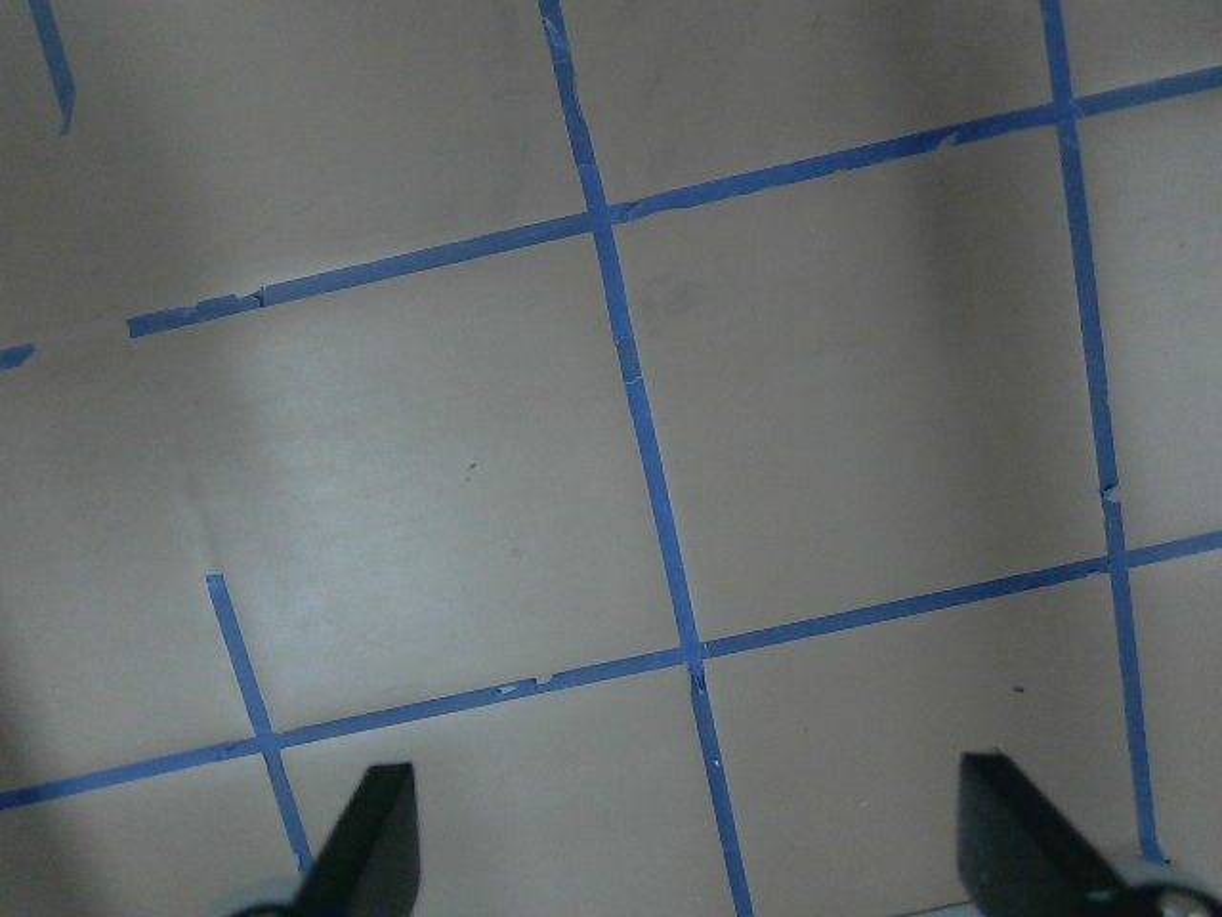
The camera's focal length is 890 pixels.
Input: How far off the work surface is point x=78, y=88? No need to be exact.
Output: 0 centimeters
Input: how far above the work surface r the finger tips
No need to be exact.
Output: 32 centimeters
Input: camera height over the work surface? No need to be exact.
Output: 46 centimeters
